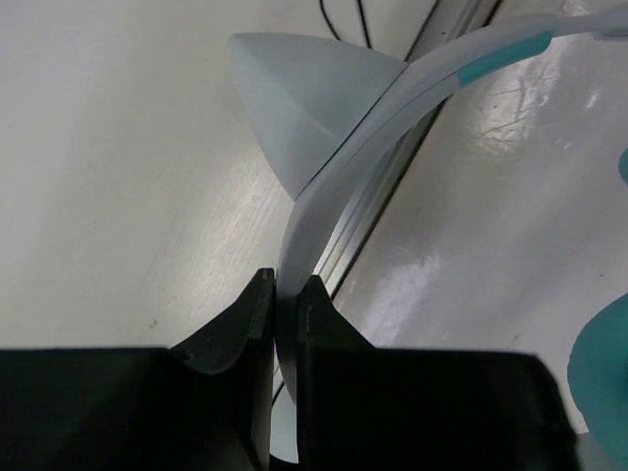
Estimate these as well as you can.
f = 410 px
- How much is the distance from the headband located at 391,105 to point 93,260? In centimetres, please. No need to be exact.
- 32 centimetres.
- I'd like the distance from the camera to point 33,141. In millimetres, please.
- 326 millimetres.
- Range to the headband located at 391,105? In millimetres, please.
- 104 millimetres.
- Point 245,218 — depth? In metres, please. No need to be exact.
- 0.33 metres.
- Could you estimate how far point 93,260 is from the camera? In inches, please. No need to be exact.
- 14 inches.
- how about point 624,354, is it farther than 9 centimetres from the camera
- Yes.
